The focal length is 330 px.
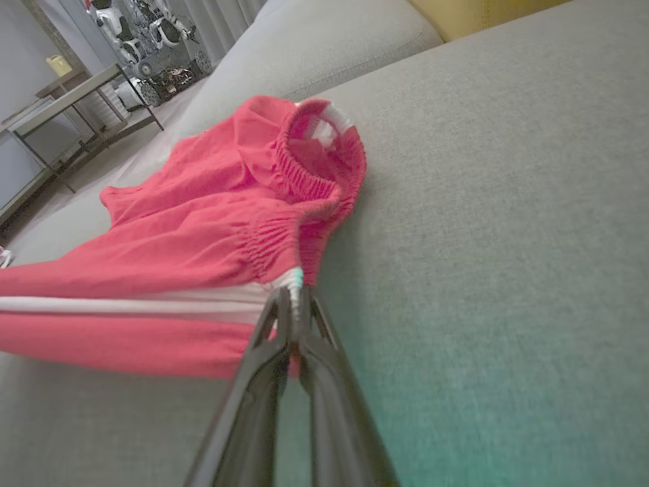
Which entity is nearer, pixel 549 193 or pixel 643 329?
pixel 643 329

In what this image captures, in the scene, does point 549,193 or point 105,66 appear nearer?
point 549,193

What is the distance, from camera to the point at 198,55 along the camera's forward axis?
3.05 meters

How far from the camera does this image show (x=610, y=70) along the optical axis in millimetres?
225

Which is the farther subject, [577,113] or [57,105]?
[57,105]

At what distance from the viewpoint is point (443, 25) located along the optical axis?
606 millimetres

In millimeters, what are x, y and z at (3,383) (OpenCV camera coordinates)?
(-257, 111, 228)

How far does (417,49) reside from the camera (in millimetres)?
576

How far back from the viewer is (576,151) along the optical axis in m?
0.18

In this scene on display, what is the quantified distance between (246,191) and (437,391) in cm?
14.1

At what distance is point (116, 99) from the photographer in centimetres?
308.3

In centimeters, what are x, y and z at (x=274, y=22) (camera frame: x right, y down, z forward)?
(-15.3, -67.2, 104.9)

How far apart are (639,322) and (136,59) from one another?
3.97 meters

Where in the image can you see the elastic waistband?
(295,294)

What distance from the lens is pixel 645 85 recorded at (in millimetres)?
204

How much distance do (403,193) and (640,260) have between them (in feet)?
0.36

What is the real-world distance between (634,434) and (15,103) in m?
3.62

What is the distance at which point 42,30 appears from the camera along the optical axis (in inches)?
105.98
